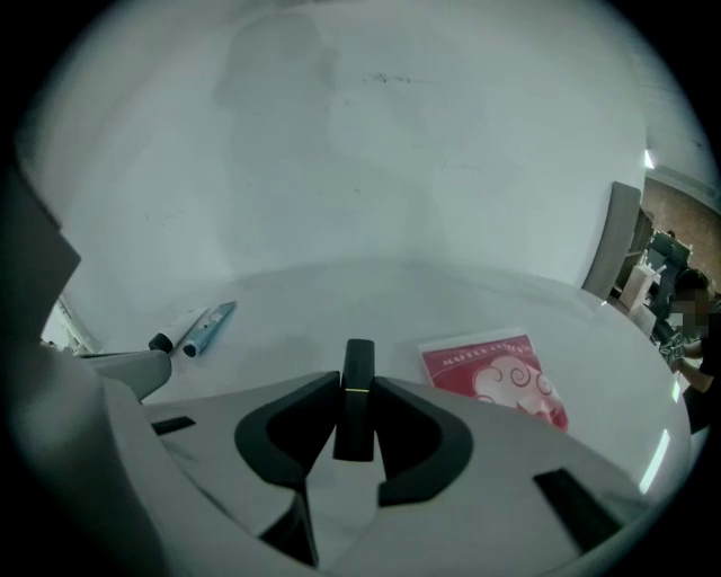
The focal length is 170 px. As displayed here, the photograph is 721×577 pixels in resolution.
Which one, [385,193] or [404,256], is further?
[404,256]

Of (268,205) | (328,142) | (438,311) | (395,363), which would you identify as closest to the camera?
(395,363)

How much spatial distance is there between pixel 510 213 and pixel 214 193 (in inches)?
23.32

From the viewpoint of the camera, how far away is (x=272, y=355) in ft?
0.53

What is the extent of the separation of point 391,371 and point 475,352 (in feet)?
0.24

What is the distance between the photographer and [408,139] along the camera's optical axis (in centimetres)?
21.3

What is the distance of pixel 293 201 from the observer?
0.26 meters

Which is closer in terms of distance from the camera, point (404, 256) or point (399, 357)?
point (399, 357)

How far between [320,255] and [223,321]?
7.79 inches

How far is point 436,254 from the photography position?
314 mm

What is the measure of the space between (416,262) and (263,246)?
11.52 inches

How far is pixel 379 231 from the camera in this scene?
29.1 centimetres

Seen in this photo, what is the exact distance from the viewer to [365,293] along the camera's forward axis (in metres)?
0.23

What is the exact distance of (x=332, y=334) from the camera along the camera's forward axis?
18.0 cm

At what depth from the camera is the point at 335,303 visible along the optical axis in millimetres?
222

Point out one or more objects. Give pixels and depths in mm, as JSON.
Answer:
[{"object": "black lipstick", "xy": [358, 360], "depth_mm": 110}]

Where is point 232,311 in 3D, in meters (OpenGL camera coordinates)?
(-0.202, -0.037, -0.231)

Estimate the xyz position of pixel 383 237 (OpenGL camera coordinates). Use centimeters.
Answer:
(4.4, 9.2, -29.6)
